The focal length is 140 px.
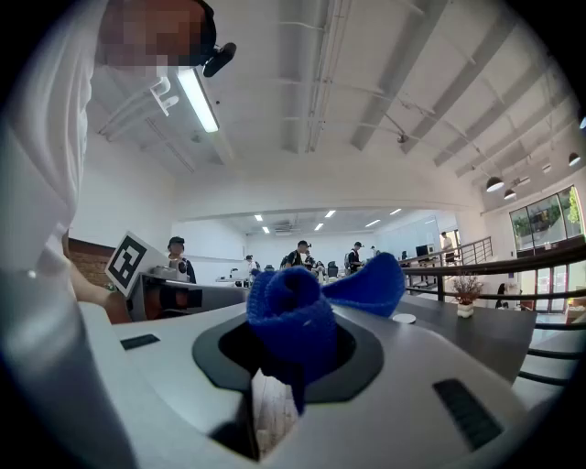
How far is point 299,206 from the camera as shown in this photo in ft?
8.238

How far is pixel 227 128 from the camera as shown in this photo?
1.981m

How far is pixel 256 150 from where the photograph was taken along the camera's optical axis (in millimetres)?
2648

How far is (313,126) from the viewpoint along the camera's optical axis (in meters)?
2.050

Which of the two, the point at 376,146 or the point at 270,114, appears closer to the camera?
the point at 270,114

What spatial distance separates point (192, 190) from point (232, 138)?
4.323ft

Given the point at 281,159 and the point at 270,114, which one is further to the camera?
the point at 281,159

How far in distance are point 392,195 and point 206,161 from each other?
4195mm

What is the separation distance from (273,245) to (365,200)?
181.41 inches

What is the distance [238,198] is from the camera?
8.076 feet

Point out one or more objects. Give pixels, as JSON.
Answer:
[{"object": "cloth", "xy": [300, 316]}, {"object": "plate", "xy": [403, 320]}]

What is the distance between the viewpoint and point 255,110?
1782 millimetres

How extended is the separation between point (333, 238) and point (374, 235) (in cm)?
229.5

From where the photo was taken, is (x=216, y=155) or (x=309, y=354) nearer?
(x=309, y=354)

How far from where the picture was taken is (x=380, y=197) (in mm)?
2677

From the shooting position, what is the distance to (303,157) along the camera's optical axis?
2692 mm

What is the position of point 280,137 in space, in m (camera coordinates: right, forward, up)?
(-0.264, 2.435, 1.865)

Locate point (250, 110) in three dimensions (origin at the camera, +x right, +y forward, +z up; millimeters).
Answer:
(-705, 1762, 1969)
